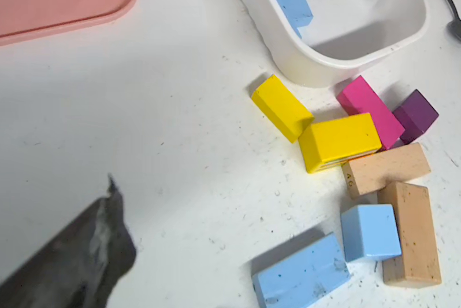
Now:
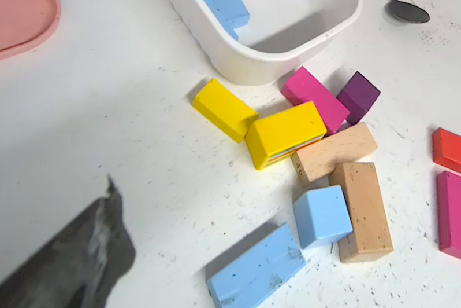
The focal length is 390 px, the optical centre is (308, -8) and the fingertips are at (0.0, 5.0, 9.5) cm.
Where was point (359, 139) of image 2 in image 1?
[412, 160]
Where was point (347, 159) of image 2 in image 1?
[399, 178]
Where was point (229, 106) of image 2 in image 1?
[286, 104]
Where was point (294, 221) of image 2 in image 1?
[340, 232]
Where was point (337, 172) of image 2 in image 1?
[388, 189]
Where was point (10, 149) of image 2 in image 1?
[86, 113]
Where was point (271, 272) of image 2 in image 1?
[315, 280]
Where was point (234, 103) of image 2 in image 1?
[292, 102]
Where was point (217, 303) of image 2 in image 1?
[261, 300]
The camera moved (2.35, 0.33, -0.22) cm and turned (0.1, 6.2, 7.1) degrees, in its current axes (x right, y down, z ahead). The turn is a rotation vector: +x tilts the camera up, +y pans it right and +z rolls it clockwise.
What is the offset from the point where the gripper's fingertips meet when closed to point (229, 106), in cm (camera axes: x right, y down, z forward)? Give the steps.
Match in image 1: (286, 104)
Lens distortion: small
With the camera's turn undone = (286, 104) rotated by (-0.1, -6.2, -7.1) degrees = (258, 110)
Disparity in x = 258 - 229 = 29 px
Pixels from centre = 258 - 308 = -50 px
Depth = (focal length * move right - pixels from centre * move ahead) / disparity = (390 * 2.35 - (-50) * (-0.22)) / 29 = (916.5 - 11) / 29 = 905.5 / 29 = 31.2 cm
Right of the camera: about -6.3 cm
Down from the camera: about 8.5 cm
Offset = (right, down, depth) - fingertips = (-6.3, 8.5, 31.2) - (0.0, 5.0, 9.5) = (-6.3, 3.5, 21.7) cm
Would the fingertips close on that exact spot? no
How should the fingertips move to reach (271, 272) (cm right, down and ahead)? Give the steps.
Match in image 1: (315, 280)
Lens distortion: small
With the camera's turn undone = (315, 280) rotated by (-0.1, -6.2, -7.1) degrees = (308, 280)
Disparity in x = 308 - 271 = 37 px
Pixels from centre = 308 - 308 = 0 px
Depth = (focal length * move right - pixels from centre * move ahead) / disparity = (390 * 2.35 - 0 * (-0.22)) / 37 = (916.5 - 0) / 37 = 916.5 / 37 = 24.8 cm
Right of the camera: about -2.4 cm
Down from the camera: about 16.7 cm
Offset = (right, down, depth) - fingertips = (-2.4, 16.7, 24.8) - (0.0, 5.0, 9.5) = (-2.4, 11.7, 15.3) cm
Would the fingertips close on that exact spot? no
